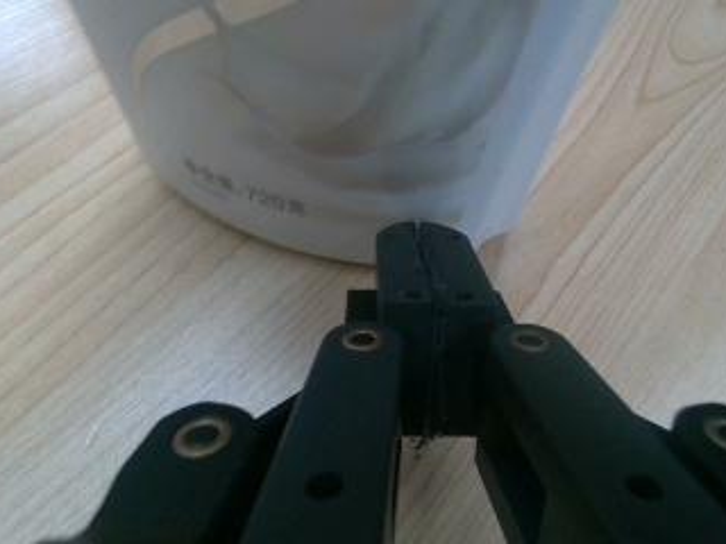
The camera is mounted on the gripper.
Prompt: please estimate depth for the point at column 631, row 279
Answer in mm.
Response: 130 mm

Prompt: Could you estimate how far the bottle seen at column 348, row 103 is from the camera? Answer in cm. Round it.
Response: 9 cm

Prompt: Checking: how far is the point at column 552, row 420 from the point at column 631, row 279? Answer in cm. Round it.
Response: 9 cm

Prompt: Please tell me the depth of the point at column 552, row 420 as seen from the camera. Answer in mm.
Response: 58 mm

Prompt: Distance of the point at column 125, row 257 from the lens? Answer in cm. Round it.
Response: 13 cm

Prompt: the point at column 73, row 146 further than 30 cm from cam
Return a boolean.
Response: false

